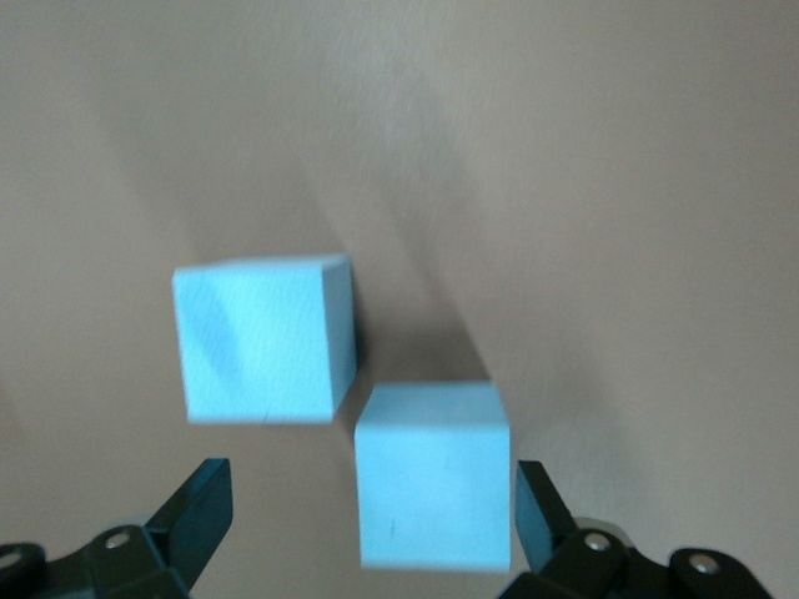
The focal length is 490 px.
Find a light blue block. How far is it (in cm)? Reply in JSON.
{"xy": [431, 439], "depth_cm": 19.1}
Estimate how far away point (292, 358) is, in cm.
18.8
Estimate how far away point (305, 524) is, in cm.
26.7
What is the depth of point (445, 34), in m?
0.22
